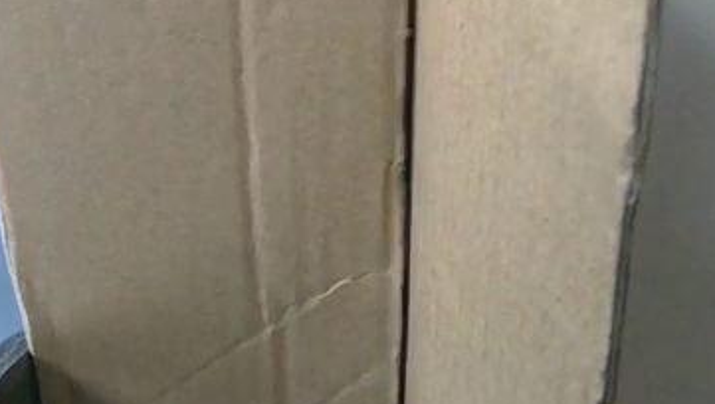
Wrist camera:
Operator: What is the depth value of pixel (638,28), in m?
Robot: Around 0.07 metres.
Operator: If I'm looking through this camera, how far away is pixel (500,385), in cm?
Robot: Around 9 centimetres.
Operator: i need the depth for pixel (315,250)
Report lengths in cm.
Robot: Around 10 centimetres.
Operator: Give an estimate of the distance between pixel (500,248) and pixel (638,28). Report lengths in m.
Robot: Around 0.03 metres.
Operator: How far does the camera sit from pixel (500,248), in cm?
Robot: Around 8 centimetres.
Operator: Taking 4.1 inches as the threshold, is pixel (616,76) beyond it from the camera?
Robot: No.
